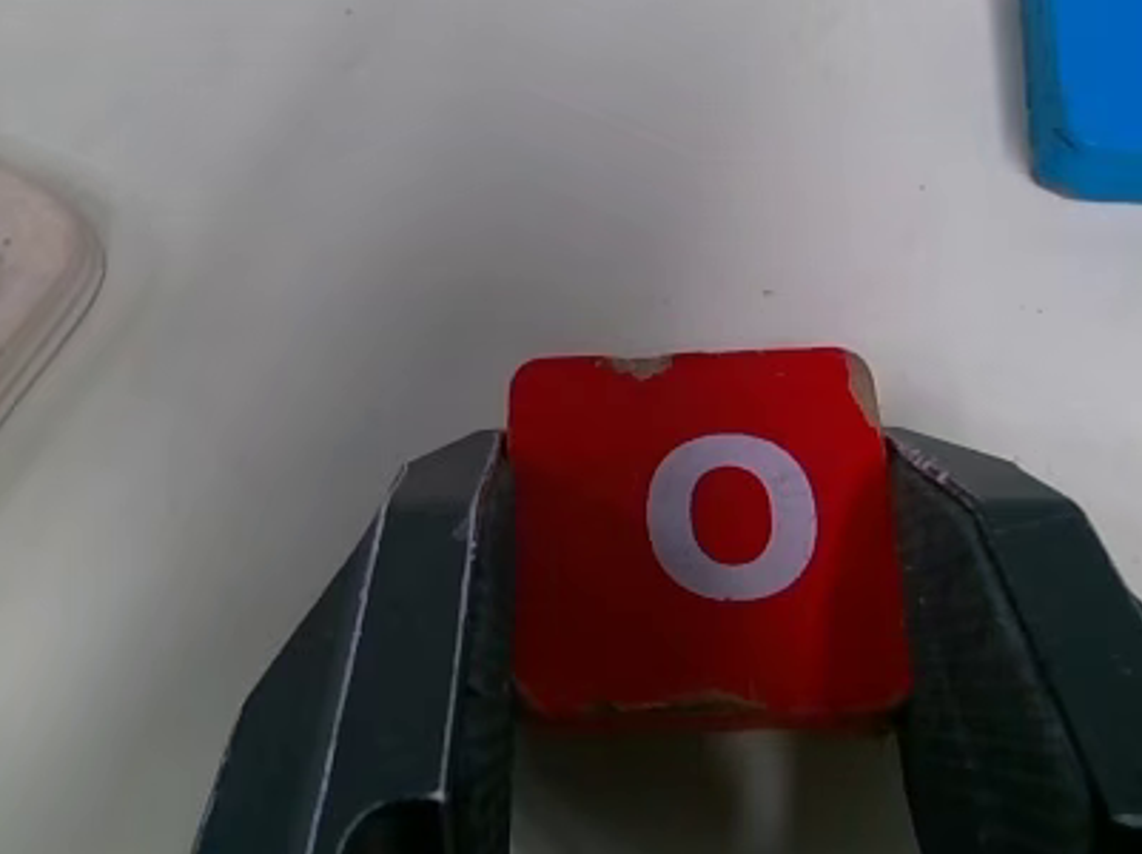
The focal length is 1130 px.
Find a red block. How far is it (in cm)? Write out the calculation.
Pixel: (707, 576)
Endpoints: (704, 355), (711, 725)
Apparent span = √((711 − 704)² + (725 − 355)²) = 370 px
Real span ≈ 3.1 cm
Depth = focal length × real span / apparent span = 1130 × 3.1 / 370 = 9.5 cm
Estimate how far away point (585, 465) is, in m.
0.097
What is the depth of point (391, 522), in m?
0.080
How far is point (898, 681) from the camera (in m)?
0.087
